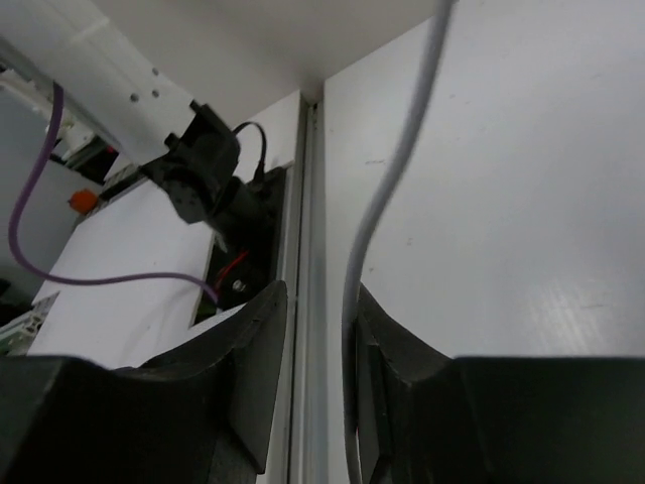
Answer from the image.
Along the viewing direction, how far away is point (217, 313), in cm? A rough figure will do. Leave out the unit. 41
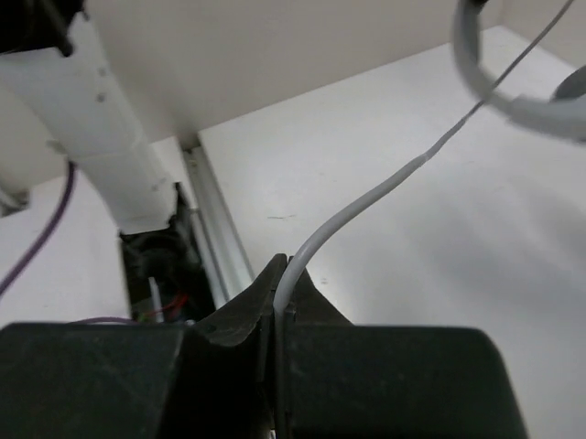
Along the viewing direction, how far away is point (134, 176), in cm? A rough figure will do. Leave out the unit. 32
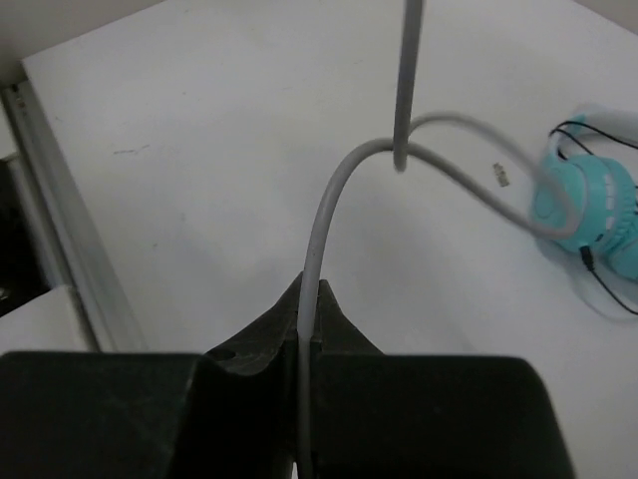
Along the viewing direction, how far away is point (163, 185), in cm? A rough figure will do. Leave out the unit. 43
